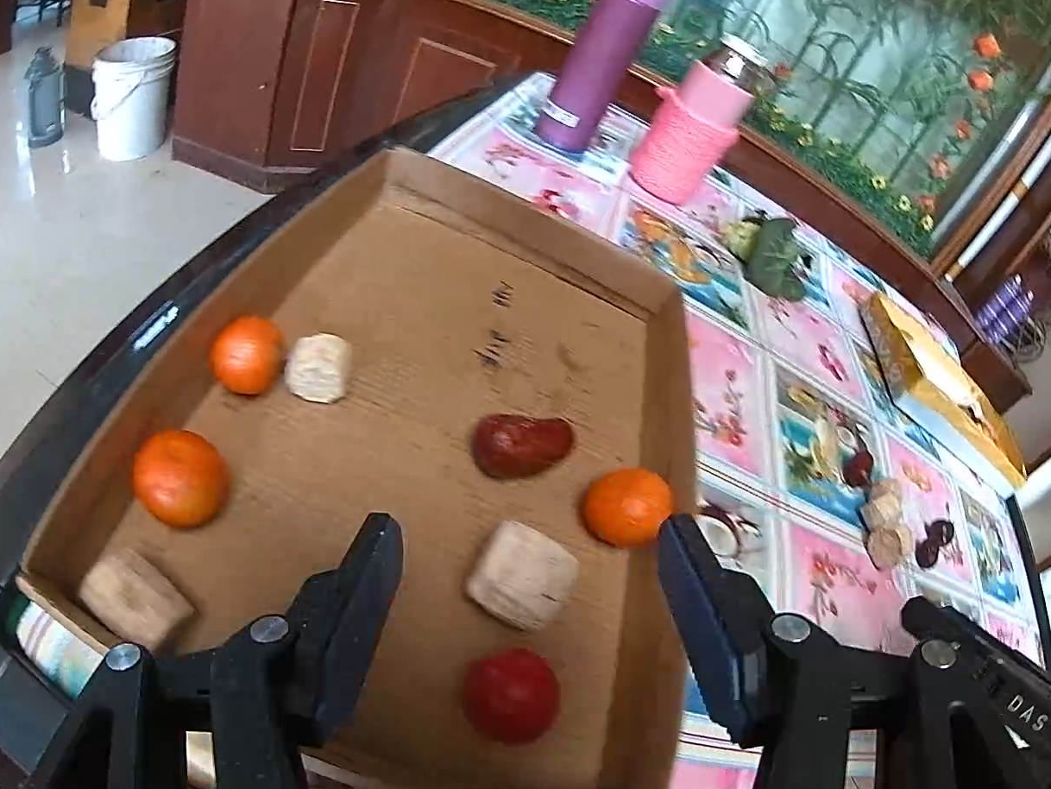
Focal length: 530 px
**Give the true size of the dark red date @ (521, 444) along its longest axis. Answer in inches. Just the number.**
1.8

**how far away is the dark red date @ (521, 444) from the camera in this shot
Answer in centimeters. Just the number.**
20.9

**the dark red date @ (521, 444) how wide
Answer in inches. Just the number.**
1.1

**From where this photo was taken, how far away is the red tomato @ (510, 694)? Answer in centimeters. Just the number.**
14.2

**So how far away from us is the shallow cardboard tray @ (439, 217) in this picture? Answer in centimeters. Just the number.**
32.3

